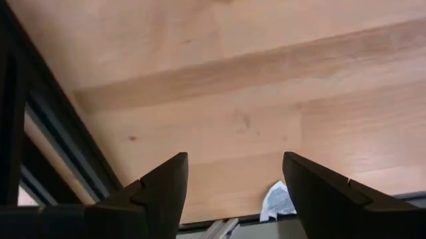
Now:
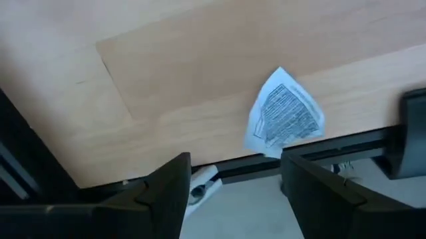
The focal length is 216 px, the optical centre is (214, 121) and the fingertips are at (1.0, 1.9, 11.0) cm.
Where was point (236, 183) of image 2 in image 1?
[248, 226]
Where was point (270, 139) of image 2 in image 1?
[270, 209]
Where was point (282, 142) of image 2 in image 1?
[277, 211]
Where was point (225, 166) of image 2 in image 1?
[243, 218]
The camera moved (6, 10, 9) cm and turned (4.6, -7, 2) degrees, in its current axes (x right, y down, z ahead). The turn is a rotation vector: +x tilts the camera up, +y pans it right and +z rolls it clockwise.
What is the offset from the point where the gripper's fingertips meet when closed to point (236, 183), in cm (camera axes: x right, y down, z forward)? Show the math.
Match in image 1: (248, 226)
Lens distortion: small
Corrected for the turn = (248, 226) rotated by (-4.6, 7, -2) degrees = (282, 250)
Shift in y = 250 − 183 = 67 px
Pixels from centre = 250 − 121 = 129 px
Depth = (focal length × move down − pixels from centre × move ahead) / shift = (216 × 10 − 129 × 9) / 67 = (2160 − 1161) / 67 = 999 / 67 = 14.9 cm
Right of the camera = (x − centre x) × depth / focal length = (236 − 214) × 14.9 / 216 = 1.5 cm
Down from the camera = (y − centre y) × depth / focal length = (183 − 121) × 14.9 / 216 = 4.3 cm
From the fingertips = (right, down, depth) − fingertips = (1.5, 4.3, 14.9) − (1.0, 1.9, 11.0) = (0.5, 2.4, 3.9) cm
Would the fingertips close on that exact spot? no
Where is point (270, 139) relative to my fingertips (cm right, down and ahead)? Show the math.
Match in image 1: (270, 209)
Lens distortion: small
Corrected for the turn = (270, 209) rotated by (-4.6, 7, -2) degrees = (306, 232)
Shift in y = 232 − 139 = 93 px
Pixels from centre = 232 − 121 = 111 px
Depth = (focal length × move down − pixels from centre × move ahead) / shift = (216 × 10 − 111 × 9) / 93 = (2160 − 999) / 93 = 1161 / 93 = 12.5 cm
Right of the camera = (x − centre x) × depth / focal length = (270 − 214) × 12.5 / 216 = 3.2 cm
Down from the camera = (y − centre y) × depth / focal length = (139 − 121) × 12.5 / 216 = 1.0 cm
From the fingertips = (right, down, depth) − fingertips = (3.2, 1.0, 12.5) − (1.0, 1.9, 11.0) = (2.2, -0.9, 1.5) cm
Would the fingertips close on that exact spot? no
